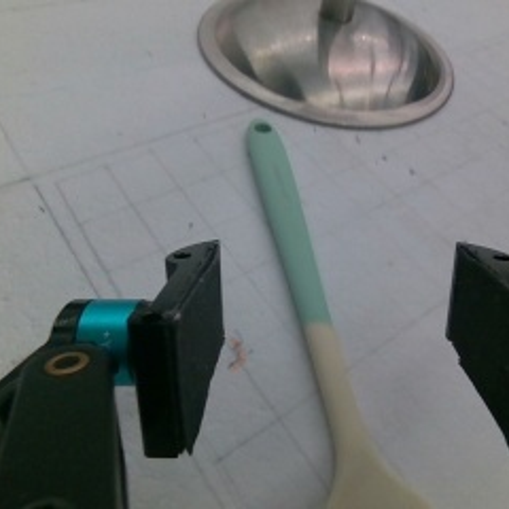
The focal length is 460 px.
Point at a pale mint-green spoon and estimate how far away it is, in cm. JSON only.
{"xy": [370, 486], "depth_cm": 12.7}
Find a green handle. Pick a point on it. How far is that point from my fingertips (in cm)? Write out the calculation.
Where the fingertips would meet: pixel (332, 284), depth: about 11.4 cm
Green handle: pixel (274, 181), depth: about 19.1 cm
Forward = object depth - fingertip depth = 19.1 - 11.4 = 7.7 cm
Right of the fingertips: about -1.7 cm
Down from the fingertips: about -3.8 cm
Total distance = sqrt(forward^2 + right^2 + down^2) = sqrt(7.7^2 + (-1.7)^2 + (-3.8)^2) = 8.8 cm
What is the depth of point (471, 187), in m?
0.213
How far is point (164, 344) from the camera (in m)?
0.068
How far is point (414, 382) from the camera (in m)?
0.148
